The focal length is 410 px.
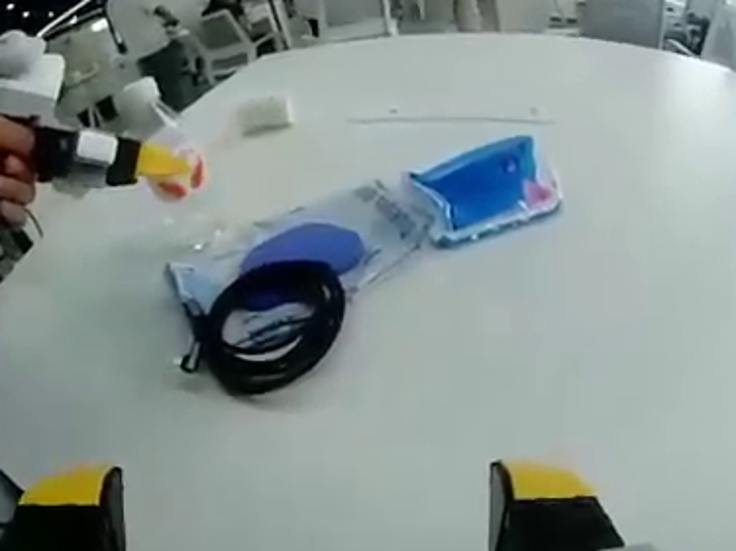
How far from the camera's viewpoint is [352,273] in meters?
0.315

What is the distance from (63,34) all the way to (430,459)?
19.986 ft

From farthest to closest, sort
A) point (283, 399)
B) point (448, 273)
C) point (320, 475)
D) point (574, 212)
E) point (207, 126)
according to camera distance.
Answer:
point (207, 126), point (574, 212), point (448, 273), point (283, 399), point (320, 475)

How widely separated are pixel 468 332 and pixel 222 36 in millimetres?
3140

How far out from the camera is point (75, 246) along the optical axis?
46.1 cm

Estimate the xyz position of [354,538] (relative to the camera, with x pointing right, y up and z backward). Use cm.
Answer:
(-0.2, -13.2, -18.0)

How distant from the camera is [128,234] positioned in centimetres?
44.8

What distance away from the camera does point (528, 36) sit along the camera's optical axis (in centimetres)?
84.8

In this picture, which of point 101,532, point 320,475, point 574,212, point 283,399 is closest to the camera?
point 101,532

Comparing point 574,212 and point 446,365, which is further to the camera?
point 574,212

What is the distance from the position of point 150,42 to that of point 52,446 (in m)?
3.589

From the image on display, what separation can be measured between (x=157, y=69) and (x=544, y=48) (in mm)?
3366

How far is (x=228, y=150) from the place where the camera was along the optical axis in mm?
573

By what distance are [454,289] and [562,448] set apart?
138 mm

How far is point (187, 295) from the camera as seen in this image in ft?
1.007

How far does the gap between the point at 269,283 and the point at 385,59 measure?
67.9 cm

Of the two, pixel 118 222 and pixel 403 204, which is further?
pixel 118 222

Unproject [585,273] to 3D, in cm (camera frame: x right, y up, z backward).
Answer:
(16.8, 0.3, -28.7)

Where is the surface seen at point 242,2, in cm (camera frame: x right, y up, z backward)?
(-87.8, 214.6, -261.5)

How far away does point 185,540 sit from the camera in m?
0.183

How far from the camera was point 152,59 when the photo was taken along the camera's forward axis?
2895 mm

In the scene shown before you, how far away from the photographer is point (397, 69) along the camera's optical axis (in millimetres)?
725

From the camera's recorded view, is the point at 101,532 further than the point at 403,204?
No
